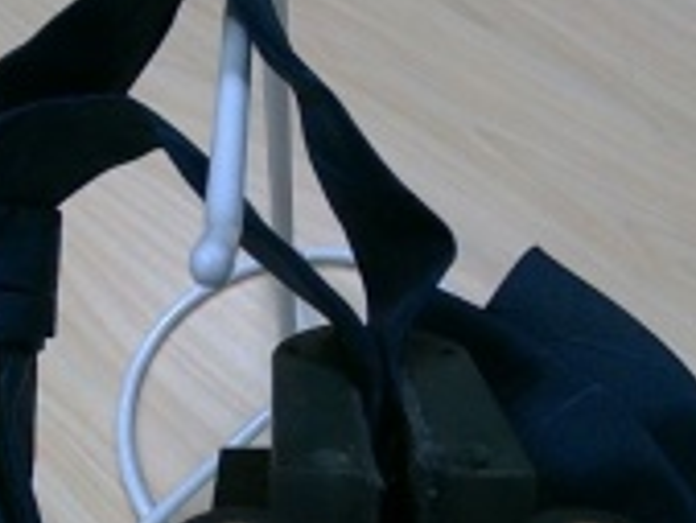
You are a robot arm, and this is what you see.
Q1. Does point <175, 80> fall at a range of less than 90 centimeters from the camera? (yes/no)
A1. Yes

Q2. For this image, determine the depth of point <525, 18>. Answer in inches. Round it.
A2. ~17 inches

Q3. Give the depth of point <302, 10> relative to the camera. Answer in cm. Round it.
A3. ~43 centimeters

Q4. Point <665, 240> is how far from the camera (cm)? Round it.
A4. ~35 centimeters

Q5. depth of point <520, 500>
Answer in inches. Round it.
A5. ~3 inches

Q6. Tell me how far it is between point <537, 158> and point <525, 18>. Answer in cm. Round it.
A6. ~9 centimeters

